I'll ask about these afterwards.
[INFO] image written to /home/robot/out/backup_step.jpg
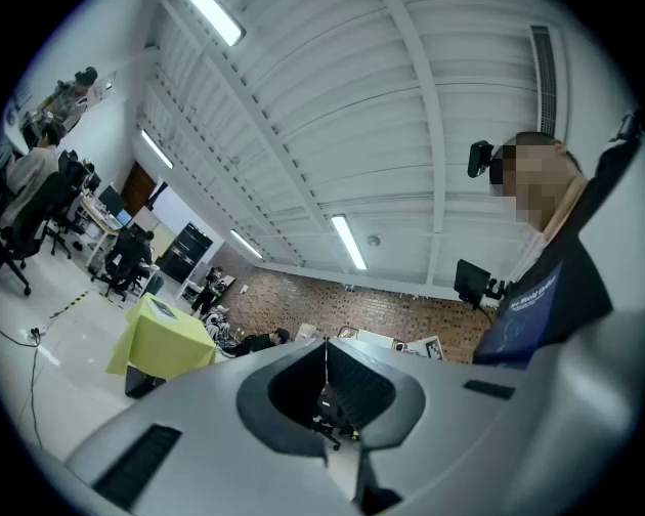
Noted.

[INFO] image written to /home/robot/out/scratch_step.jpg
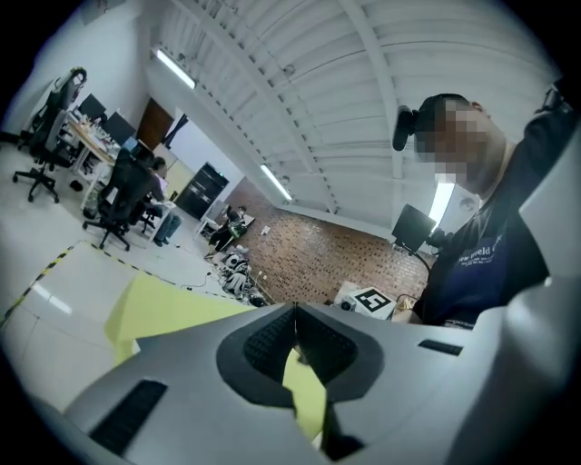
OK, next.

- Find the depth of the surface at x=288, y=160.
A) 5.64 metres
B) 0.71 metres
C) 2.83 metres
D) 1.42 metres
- C
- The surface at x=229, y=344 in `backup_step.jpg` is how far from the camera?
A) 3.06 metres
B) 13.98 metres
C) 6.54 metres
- A
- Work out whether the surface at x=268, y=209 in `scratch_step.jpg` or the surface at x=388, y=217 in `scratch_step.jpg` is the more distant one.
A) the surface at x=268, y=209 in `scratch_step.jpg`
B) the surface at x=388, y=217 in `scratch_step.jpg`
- A
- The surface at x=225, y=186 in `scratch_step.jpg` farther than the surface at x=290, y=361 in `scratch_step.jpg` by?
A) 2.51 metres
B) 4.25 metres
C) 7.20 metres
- C
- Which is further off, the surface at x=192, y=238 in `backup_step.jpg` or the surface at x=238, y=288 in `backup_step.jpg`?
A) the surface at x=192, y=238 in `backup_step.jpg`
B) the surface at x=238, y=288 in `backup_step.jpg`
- A
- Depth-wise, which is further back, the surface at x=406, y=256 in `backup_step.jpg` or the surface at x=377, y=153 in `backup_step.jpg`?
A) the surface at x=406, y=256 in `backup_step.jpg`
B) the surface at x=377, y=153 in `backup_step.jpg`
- A
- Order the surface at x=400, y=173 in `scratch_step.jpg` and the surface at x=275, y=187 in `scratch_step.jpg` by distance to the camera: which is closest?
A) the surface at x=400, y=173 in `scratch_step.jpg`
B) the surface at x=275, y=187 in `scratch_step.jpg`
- A
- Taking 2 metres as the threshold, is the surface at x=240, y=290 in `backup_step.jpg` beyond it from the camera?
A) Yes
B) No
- A
